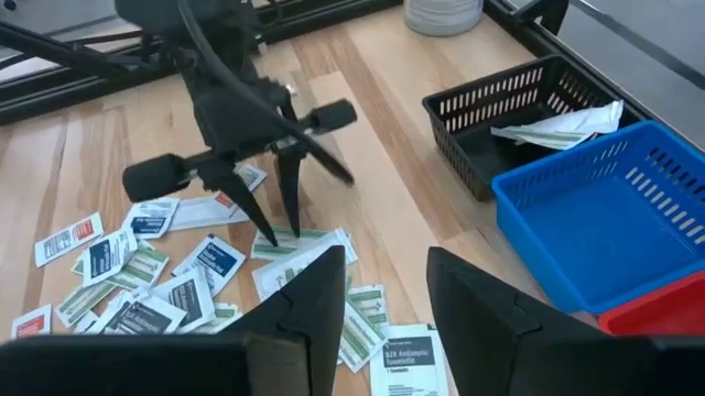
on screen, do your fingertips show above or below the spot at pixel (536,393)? In the camera image, the fingertips are above the spot at pixel (536,393).
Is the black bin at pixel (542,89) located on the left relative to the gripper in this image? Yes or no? No.
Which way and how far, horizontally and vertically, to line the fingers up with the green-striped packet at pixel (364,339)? Shift it 0.3 cm to the left and 14.1 cm down.
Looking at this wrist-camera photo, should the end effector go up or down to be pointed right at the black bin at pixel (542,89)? Up, in its own frame.
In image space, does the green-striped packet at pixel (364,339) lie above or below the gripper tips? In the photo, the green-striped packet at pixel (364,339) is below the gripper tips.
